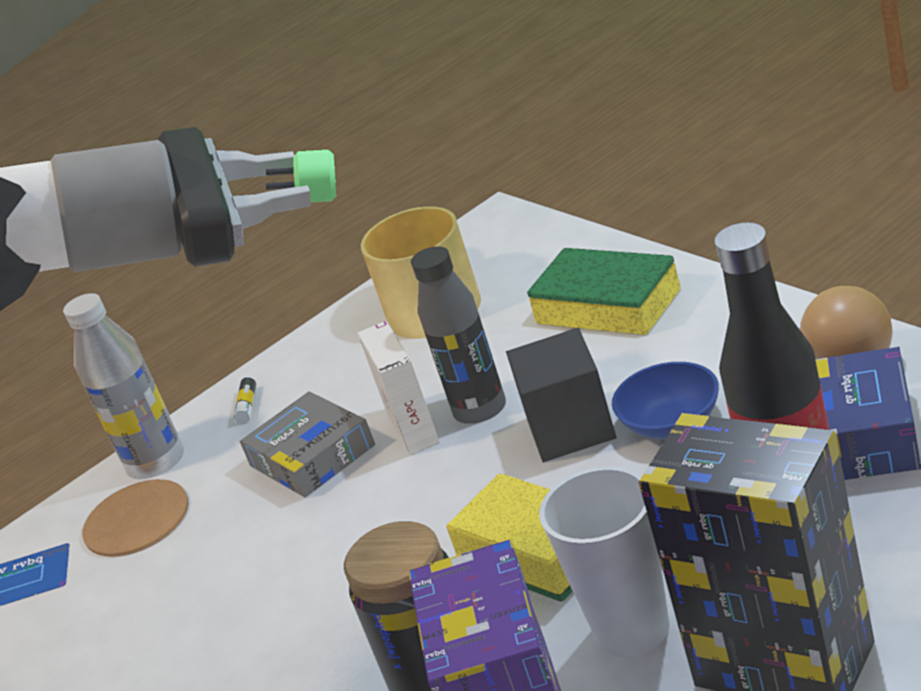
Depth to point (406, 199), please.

10.1 feet

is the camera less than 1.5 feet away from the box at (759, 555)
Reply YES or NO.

NO

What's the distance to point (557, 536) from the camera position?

3.3 feet

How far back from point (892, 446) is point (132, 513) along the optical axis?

0.7 feet

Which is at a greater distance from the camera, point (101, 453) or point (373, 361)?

point (101, 453)

